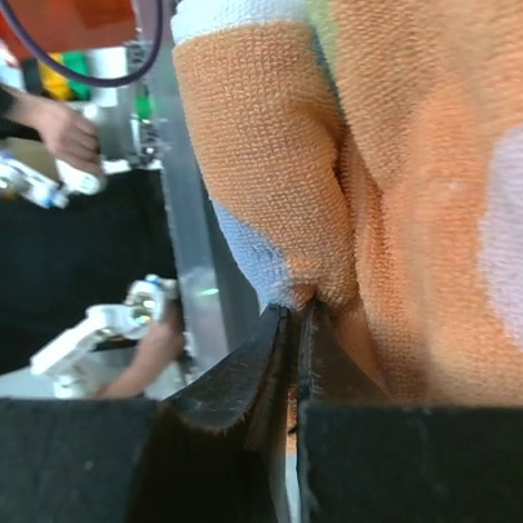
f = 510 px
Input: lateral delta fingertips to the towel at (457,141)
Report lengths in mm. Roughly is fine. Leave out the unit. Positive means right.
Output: +30
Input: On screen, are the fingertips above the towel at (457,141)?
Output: no
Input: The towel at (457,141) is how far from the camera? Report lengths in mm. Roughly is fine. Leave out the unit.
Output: 90
